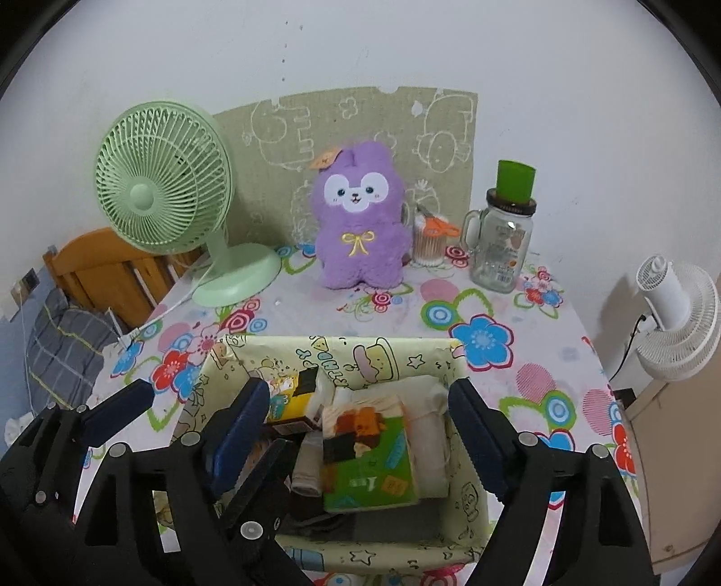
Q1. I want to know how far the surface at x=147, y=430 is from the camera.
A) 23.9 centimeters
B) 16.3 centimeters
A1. A) 23.9 centimeters

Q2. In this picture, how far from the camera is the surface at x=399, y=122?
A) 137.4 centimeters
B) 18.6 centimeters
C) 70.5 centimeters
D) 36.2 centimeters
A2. D) 36.2 centimeters

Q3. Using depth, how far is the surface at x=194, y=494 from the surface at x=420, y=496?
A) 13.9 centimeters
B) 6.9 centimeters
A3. A) 13.9 centimeters

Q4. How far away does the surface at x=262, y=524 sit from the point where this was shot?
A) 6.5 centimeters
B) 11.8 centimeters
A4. A) 6.5 centimeters

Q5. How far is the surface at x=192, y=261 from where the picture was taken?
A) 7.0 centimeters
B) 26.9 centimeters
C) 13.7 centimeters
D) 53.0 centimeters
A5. D) 53.0 centimeters

